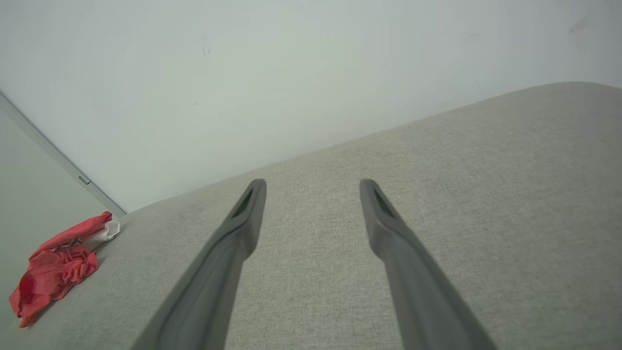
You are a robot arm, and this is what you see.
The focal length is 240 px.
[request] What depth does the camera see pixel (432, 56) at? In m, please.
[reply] Maybe 0.496 m.
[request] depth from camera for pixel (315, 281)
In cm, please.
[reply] Maybe 22.3 cm.
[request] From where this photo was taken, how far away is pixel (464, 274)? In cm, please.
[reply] It's about 17.8 cm away.
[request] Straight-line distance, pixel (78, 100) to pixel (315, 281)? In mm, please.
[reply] Approximately 845 mm.
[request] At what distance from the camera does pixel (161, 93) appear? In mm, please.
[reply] Roughly 609 mm.
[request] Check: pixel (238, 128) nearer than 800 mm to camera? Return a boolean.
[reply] True
